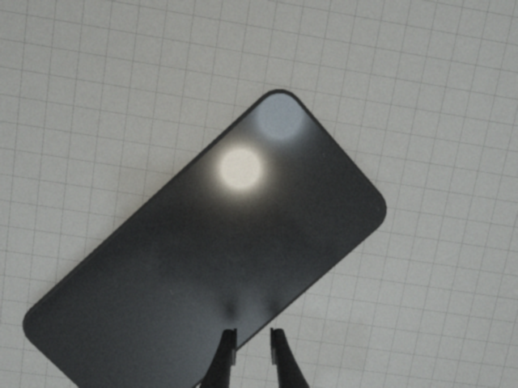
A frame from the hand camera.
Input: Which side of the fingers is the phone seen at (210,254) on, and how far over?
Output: 1.7 centimeters to the left
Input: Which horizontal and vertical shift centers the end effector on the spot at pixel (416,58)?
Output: 6.5 centimeters to the right / 10.6 centimeters up
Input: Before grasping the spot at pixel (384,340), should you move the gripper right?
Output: yes
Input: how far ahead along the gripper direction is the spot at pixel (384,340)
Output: around 1.7 centimeters
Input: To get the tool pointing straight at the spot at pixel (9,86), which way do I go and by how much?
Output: 9.4 centimeters to the left / 9.4 centimeters up
